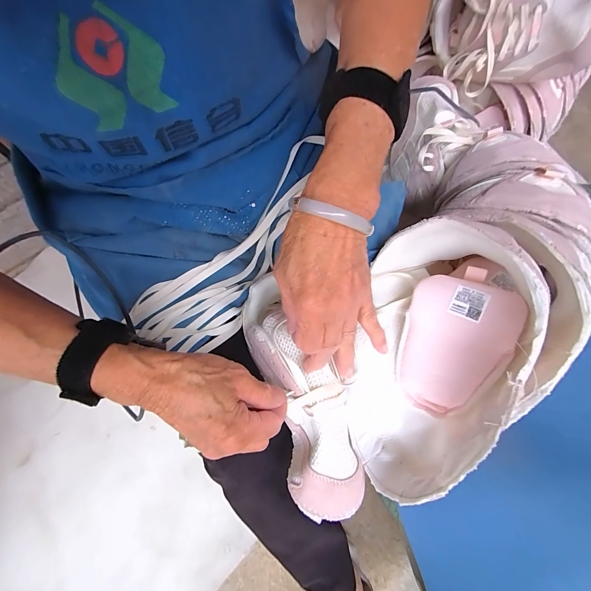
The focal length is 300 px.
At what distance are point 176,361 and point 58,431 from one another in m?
0.62

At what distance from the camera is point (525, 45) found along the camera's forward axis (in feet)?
1.37

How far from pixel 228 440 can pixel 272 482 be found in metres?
0.14

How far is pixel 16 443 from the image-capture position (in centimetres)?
59.8

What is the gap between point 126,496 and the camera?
23.11 inches

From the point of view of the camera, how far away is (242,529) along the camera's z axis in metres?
0.57

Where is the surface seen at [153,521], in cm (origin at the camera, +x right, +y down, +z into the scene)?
(-27.7, 44.0, 57.6)

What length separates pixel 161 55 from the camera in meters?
0.19

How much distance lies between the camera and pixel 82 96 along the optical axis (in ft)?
0.59

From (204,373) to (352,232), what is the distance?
0.15 meters

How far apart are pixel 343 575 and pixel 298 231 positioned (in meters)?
0.53

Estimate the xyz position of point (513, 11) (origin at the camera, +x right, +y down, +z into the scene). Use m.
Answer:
(0.297, -0.387, 0.403)

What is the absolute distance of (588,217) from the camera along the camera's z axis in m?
0.25

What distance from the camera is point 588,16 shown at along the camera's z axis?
1.209ft

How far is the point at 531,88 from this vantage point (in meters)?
0.49

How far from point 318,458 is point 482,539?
381mm

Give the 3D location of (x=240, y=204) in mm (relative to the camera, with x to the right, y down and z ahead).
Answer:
(-59, -96, 312)

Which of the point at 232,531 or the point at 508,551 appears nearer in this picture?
the point at 508,551

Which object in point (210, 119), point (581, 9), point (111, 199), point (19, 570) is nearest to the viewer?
point (210, 119)

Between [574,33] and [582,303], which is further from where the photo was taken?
[574,33]

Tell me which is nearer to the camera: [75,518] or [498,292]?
[498,292]

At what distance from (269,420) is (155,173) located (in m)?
0.23

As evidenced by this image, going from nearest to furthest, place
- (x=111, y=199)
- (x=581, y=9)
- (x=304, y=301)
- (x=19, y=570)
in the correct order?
(x=304, y=301)
(x=111, y=199)
(x=581, y=9)
(x=19, y=570)
